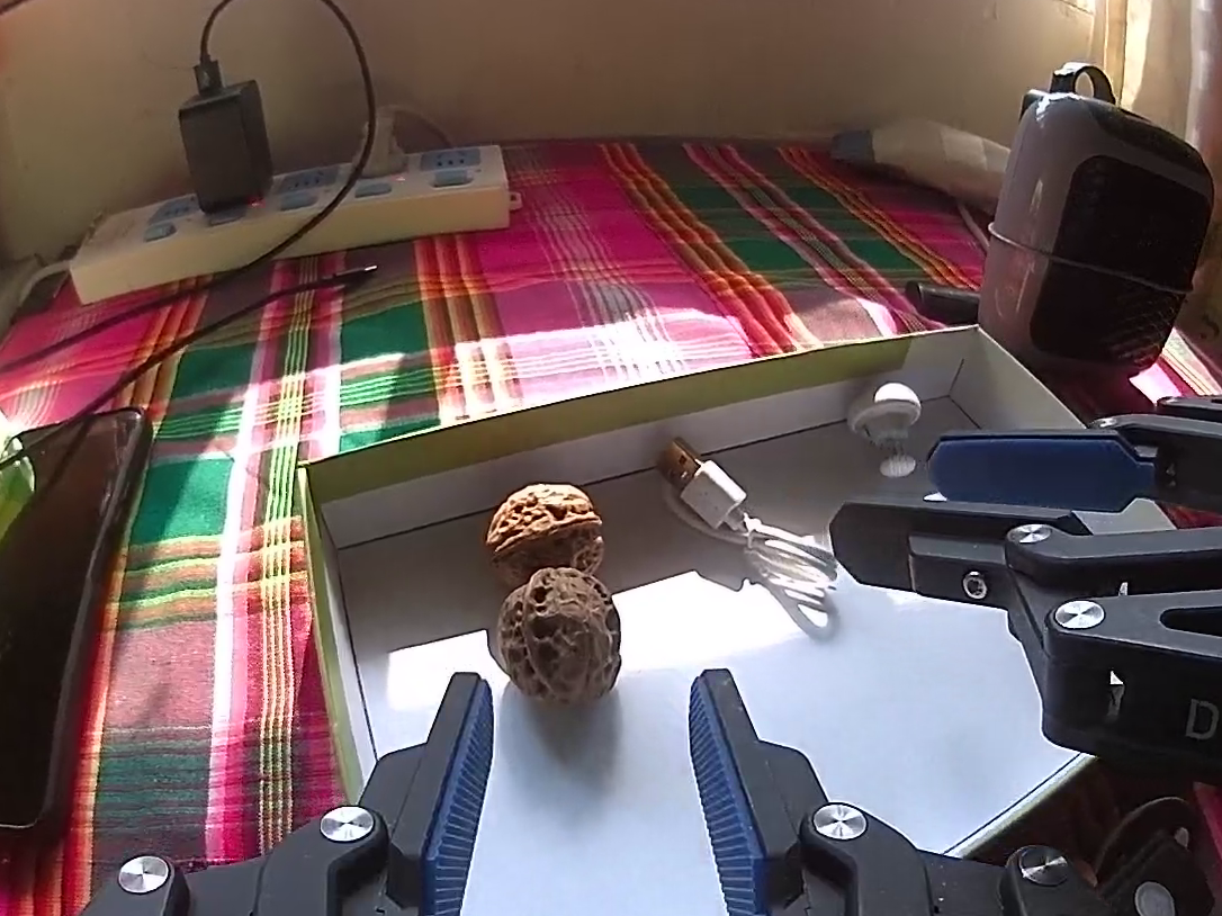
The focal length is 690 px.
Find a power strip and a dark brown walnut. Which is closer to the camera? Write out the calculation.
Power strip: pixel (136, 249), depth ~ 30.0 cm
Dark brown walnut: pixel (542, 523), depth ~ 17.4 cm
Depths: 17.4 < 30.0
Answer: dark brown walnut
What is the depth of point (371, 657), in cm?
17.2
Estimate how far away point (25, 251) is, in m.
0.368
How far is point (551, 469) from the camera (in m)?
0.204
